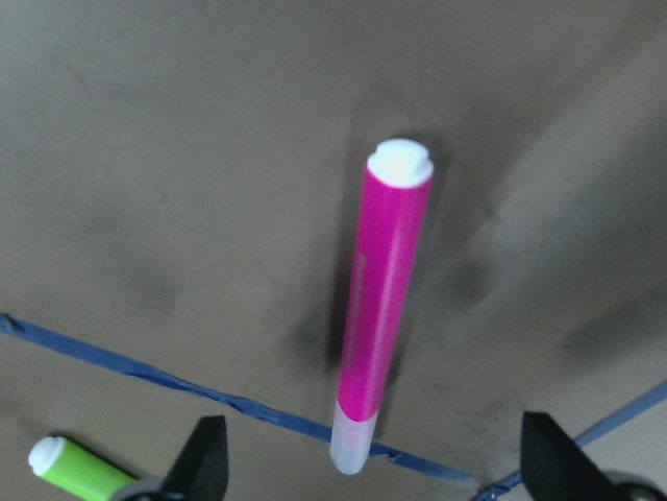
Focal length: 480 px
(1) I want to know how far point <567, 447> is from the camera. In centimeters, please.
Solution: Roughly 12.2 cm.
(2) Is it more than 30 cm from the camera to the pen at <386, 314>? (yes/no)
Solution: No.
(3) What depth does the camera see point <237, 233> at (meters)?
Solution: Roughly 0.133 m.
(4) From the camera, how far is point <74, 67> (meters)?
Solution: Roughly 0.105 m.
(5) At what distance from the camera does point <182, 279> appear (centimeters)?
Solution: Roughly 14.3 cm.
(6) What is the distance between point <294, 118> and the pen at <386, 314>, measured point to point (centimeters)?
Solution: Roughly 5.9 cm.
